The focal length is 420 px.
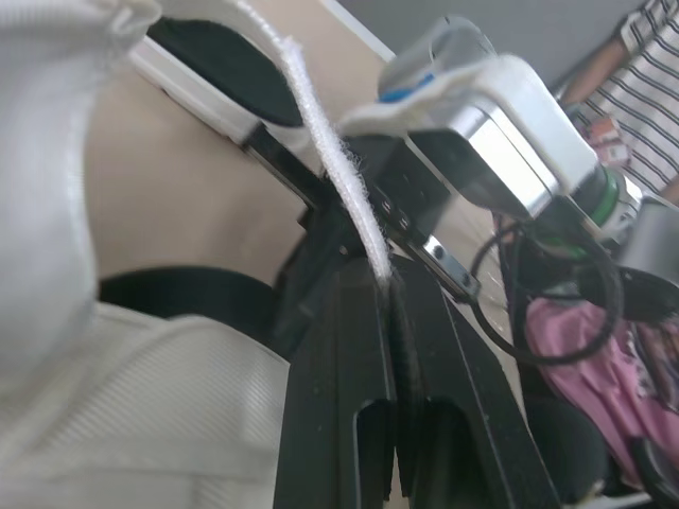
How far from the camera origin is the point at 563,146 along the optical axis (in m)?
0.11

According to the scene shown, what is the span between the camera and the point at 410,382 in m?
0.06

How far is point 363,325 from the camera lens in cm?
6.6

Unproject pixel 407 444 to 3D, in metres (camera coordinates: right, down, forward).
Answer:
(0.010, 0.029, 0.062)

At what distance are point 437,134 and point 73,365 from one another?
0.11 metres

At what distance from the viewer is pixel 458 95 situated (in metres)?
0.11

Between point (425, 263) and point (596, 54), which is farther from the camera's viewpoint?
point (596, 54)

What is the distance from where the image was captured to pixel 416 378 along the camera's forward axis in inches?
2.38

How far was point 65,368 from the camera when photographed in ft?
0.31

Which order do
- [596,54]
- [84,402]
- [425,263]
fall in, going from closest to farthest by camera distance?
[84,402] → [425,263] → [596,54]

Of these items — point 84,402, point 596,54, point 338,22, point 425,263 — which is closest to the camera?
point 84,402

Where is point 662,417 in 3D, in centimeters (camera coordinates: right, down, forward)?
(64.1, 32.9, 82.1)

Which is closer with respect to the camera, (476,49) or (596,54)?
(476,49)

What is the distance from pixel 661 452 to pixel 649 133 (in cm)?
63.5

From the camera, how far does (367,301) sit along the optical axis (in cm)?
7.1

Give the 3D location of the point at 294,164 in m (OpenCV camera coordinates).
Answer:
(-0.017, -0.033, 0.159)

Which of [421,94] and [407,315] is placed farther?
[421,94]

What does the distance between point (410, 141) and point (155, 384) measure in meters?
0.11

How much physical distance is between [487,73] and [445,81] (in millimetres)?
14

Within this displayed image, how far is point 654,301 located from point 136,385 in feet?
0.99

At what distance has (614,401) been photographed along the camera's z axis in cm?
84.7

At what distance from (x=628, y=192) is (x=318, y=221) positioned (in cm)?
21.9

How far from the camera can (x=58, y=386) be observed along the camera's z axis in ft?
0.31
